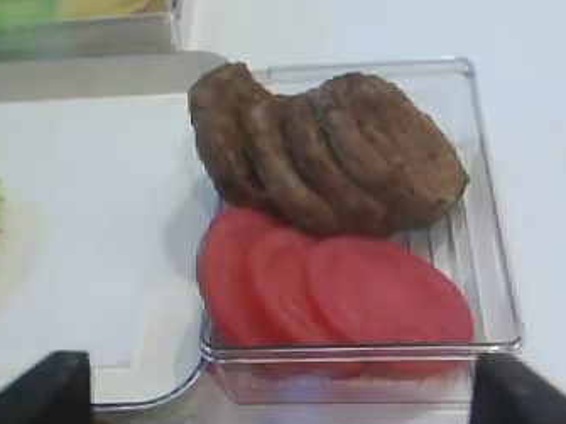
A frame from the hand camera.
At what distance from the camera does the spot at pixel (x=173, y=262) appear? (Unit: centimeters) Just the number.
43.0
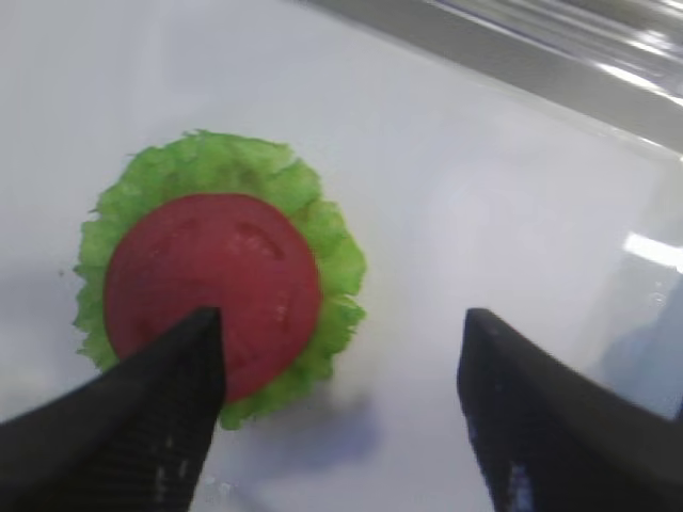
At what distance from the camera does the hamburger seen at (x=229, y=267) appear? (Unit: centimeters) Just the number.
19.4
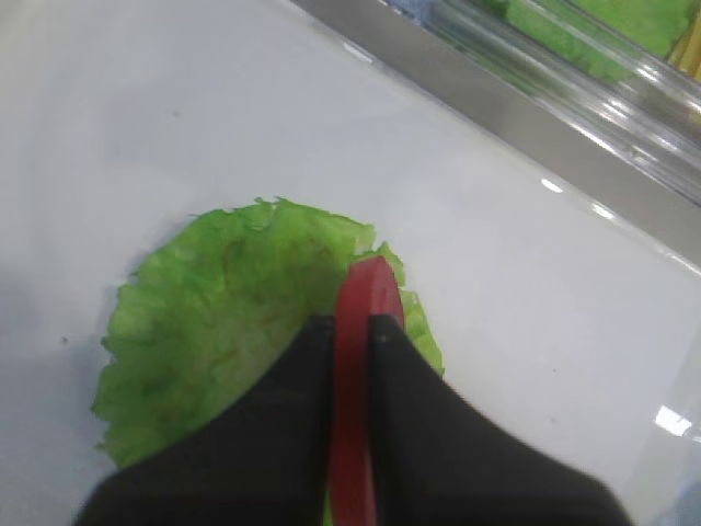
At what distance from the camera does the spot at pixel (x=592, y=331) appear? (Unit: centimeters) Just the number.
22.1
